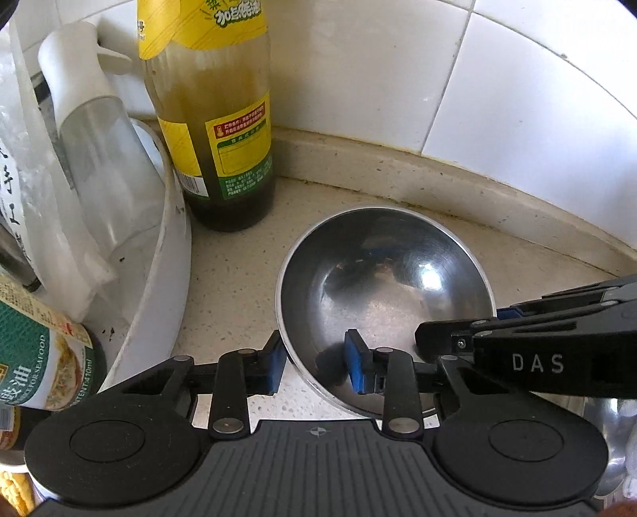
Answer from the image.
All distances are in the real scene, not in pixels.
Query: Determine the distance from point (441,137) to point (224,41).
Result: ~163 mm
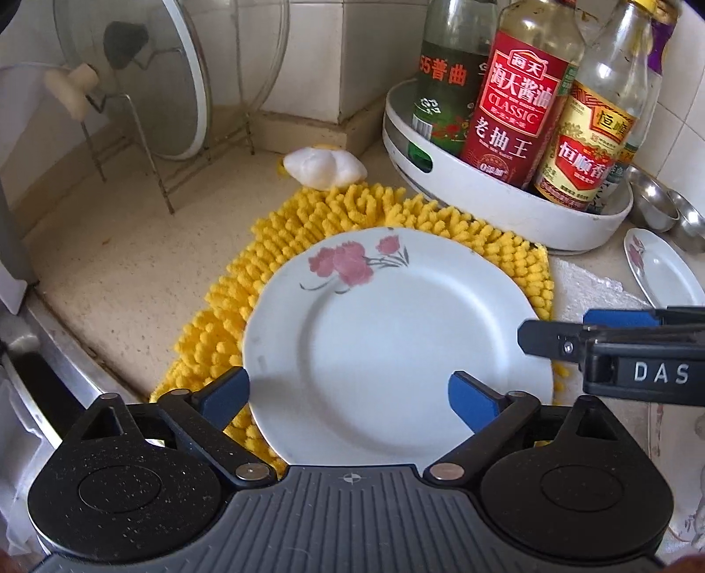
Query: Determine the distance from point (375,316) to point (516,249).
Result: ~122 mm
